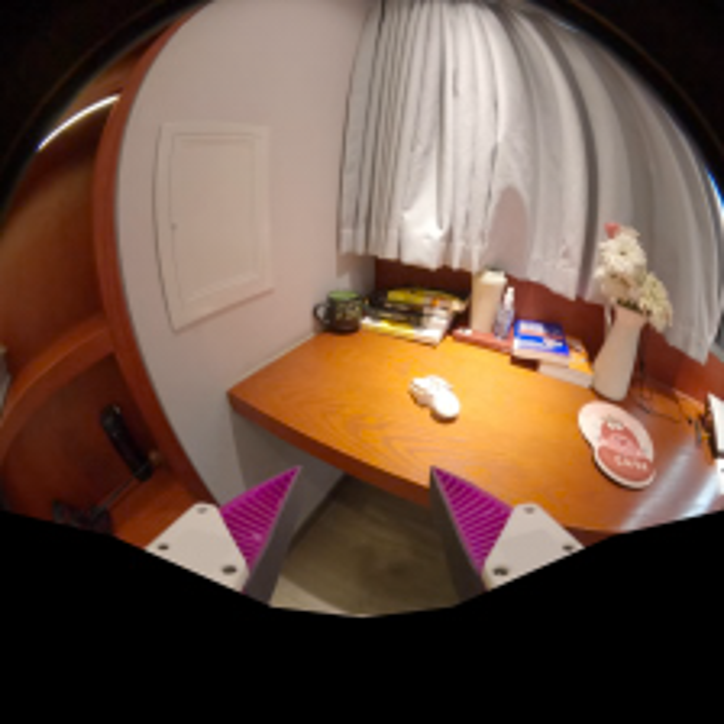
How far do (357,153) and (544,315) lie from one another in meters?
0.68

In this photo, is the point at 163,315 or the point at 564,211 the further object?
the point at 564,211

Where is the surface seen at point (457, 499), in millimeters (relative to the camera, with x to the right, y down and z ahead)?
(43, 63, 112)

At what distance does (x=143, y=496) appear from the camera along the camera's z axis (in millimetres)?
493

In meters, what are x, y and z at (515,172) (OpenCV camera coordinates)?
(0.345, -0.425, 0.457)

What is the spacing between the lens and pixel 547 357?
1.766ft

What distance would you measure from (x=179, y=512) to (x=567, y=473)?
782mm

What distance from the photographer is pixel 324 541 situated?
993 mm

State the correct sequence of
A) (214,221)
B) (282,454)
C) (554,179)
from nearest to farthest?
(214,221) → (554,179) → (282,454)

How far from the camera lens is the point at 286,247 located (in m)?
0.56

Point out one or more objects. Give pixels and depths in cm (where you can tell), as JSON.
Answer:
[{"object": "orange wooden desk", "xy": [357, 415], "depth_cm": 46.2}, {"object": "small white mouse", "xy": [437, 395], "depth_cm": 45.9}, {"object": "dark green pot", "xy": [340, 311], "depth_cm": 69.2}, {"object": "red-patterned plate", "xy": [618, 444]}, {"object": "white cup", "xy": [489, 302], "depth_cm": 64.6}]

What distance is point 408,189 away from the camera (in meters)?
0.56

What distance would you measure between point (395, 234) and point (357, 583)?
1162mm

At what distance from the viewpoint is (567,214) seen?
435 mm

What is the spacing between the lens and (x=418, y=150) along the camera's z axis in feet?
1.66

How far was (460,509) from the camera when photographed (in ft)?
0.34

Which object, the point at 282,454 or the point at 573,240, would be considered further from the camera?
the point at 282,454

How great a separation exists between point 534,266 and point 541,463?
1.723 feet
